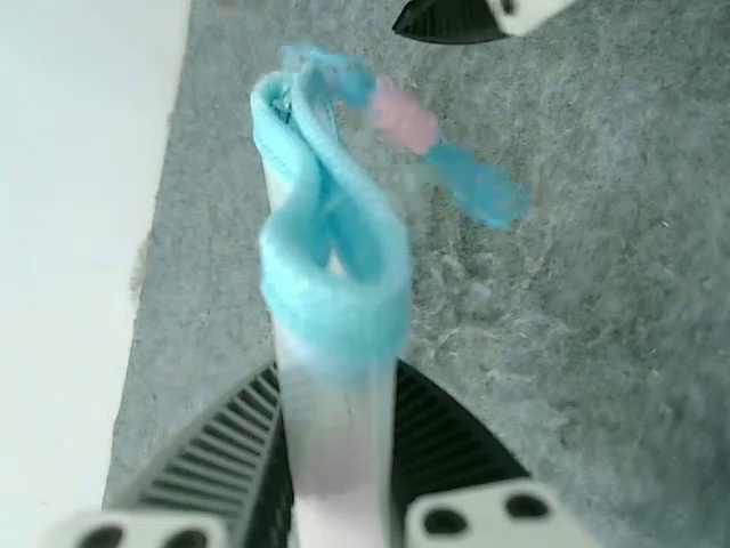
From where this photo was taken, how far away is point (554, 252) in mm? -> 278 millimetres.
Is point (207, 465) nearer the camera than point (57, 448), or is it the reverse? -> Point (207, 465).
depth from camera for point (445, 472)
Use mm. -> 87 millimetres.
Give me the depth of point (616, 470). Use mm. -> 257 millimetres.
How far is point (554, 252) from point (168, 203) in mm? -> 340 millimetres.
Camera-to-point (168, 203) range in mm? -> 466 millimetres.
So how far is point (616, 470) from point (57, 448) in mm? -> 498 millimetres.
